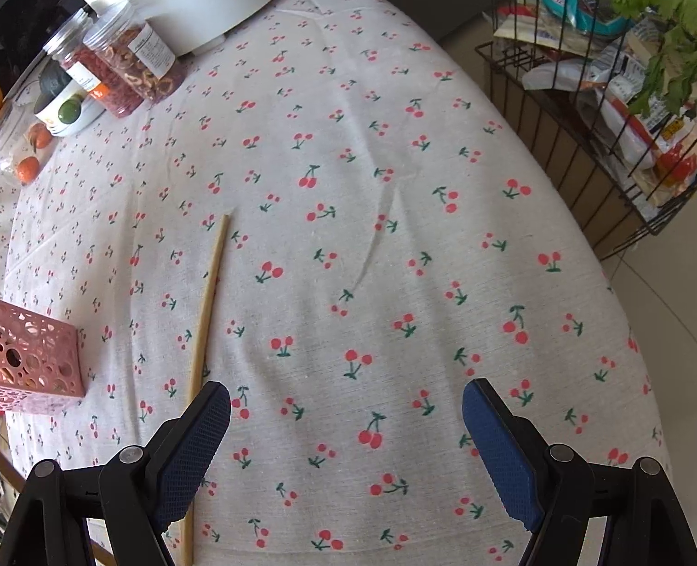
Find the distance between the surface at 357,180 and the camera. 20.0 cm
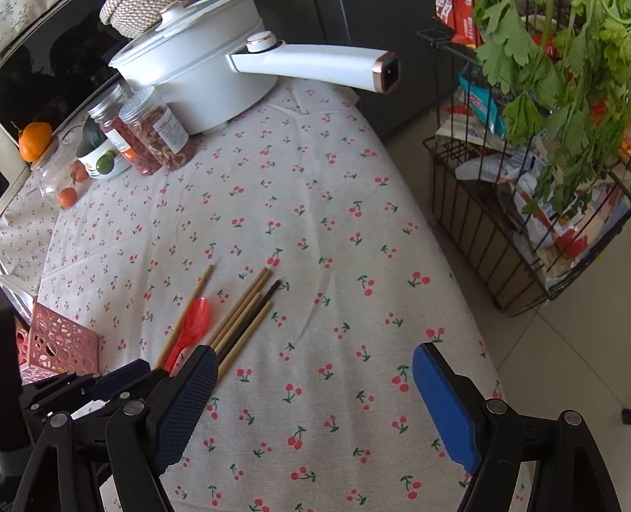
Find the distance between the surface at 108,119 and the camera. 28.1 cm
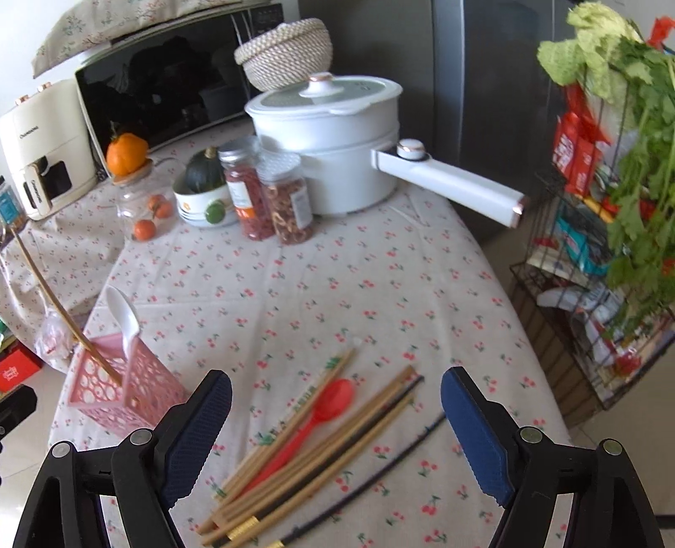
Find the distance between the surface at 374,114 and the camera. 36.5 cm
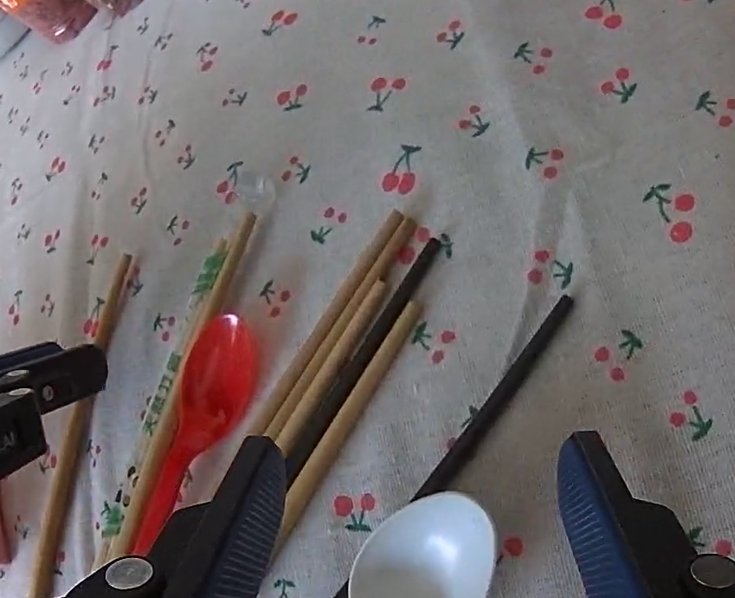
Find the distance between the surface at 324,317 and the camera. 19.8 cm
